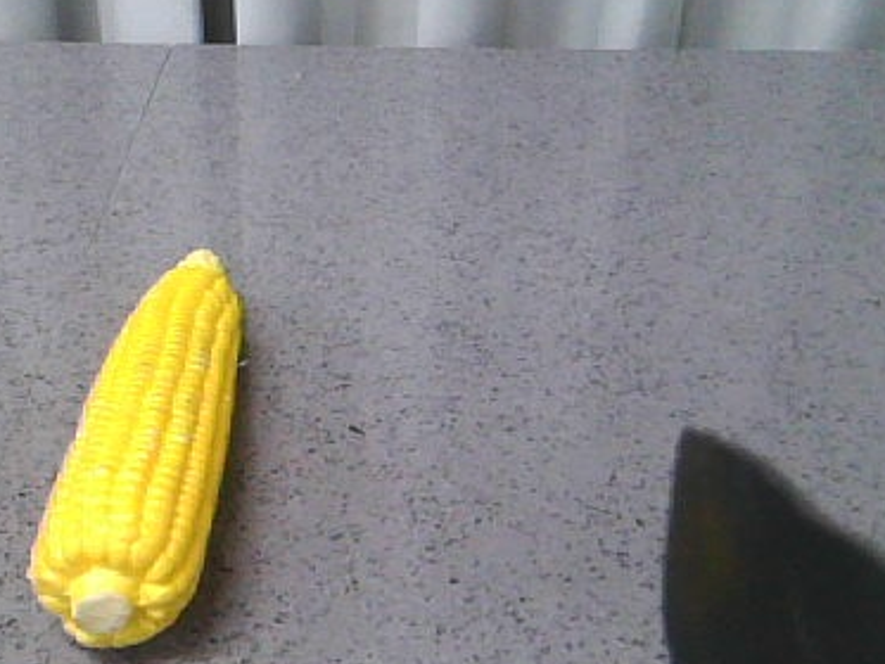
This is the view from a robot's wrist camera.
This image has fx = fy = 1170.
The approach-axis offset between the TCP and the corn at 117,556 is 17 cm.
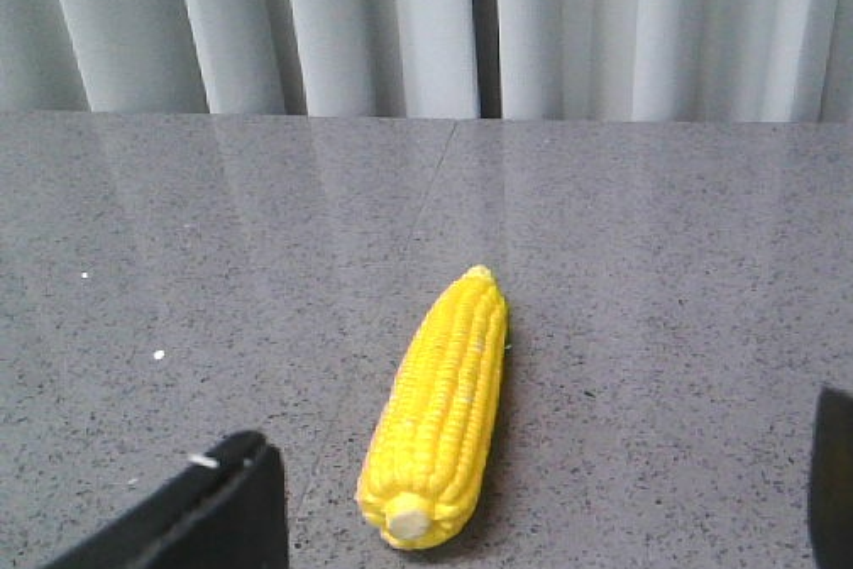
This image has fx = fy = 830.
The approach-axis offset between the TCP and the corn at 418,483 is 17 cm.
